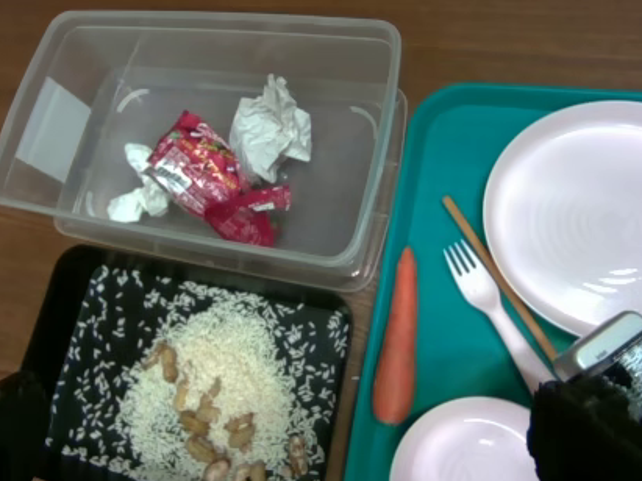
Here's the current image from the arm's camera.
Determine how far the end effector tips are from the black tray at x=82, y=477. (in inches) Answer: 16.1 inches
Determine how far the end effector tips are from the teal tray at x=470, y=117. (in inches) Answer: 15.3 inches
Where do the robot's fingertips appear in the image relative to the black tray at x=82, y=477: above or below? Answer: above
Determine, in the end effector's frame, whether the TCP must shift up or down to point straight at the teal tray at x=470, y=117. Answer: down
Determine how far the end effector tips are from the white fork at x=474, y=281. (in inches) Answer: 12.6 inches
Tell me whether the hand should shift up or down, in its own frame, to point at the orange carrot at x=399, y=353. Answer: down
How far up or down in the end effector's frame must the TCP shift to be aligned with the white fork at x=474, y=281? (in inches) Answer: down: 5.4 inches
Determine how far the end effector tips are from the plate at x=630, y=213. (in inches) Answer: 14.9 inches
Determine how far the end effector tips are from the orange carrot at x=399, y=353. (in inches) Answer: 11.5 inches
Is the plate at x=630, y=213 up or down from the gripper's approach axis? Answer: down
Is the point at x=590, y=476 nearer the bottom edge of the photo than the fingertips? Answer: yes
